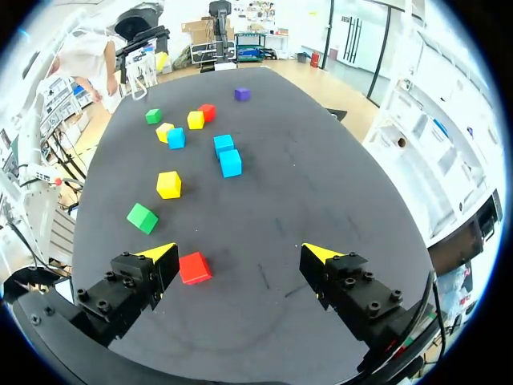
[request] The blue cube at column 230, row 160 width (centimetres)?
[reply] 3.2
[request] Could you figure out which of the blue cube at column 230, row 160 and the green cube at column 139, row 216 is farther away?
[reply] blue cube
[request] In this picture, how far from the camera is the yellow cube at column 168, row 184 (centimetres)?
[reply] 23.1
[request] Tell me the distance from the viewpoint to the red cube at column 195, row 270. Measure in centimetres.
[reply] 16.4
